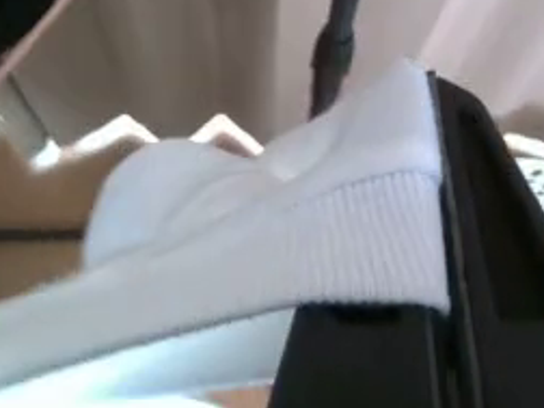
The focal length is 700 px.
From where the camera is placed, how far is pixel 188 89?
4.252 ft

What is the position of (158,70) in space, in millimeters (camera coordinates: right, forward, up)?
(-189, 1212, 227)

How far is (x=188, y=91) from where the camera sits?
130.4 cm

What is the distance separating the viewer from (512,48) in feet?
3.604

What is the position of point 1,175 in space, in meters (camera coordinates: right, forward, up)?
(-0.518, 1.441, 0.058)

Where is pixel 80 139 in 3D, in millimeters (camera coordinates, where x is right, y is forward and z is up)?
(-364, 1416, 128)

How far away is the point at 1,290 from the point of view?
4.456 ft

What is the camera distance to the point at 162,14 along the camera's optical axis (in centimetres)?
107.0

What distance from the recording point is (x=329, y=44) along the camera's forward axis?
1.804ft

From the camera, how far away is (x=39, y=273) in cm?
137.0

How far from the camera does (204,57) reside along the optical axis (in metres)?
1.206

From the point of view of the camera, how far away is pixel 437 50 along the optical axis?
1.084m
